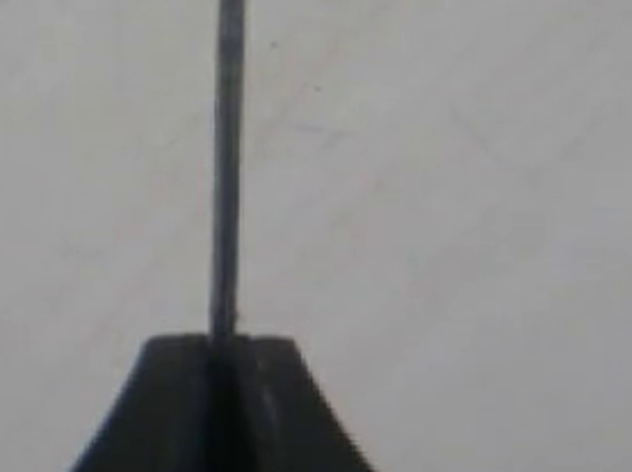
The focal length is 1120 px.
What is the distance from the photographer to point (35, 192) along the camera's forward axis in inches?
9.14

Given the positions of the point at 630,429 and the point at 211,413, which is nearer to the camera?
the point at 211,413

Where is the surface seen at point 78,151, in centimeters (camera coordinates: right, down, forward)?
(-4.9, -1.7, 22.7)

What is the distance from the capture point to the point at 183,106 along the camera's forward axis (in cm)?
22.0

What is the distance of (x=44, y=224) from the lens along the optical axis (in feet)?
0.77

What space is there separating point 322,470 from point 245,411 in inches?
0.45

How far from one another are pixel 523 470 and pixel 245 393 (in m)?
0.14

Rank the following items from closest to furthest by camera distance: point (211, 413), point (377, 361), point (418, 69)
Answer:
1. point (211, 413)
2. point (418, 69)
3. point (377, 361)

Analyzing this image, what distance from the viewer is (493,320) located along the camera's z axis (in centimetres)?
22.2

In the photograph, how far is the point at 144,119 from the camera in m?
0.22

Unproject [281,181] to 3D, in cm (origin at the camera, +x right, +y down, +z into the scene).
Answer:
(-0.7, -1.1, 22.1)

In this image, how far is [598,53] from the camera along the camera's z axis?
0.666 feet

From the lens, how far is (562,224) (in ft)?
0.70

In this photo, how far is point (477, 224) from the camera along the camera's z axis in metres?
0.22

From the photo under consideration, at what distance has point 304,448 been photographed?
0.09 meters

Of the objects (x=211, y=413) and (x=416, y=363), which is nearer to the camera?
(x=211, y=413)

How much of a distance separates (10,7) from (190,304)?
0.07m

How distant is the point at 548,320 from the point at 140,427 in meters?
0.14

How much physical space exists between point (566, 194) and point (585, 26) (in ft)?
0.10

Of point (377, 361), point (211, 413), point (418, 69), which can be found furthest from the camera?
point (377, 361)

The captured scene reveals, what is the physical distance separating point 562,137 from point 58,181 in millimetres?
101

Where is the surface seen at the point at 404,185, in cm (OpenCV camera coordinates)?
(1.7, -1.0, 21.7)

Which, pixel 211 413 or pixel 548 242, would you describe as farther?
pixel 548 242
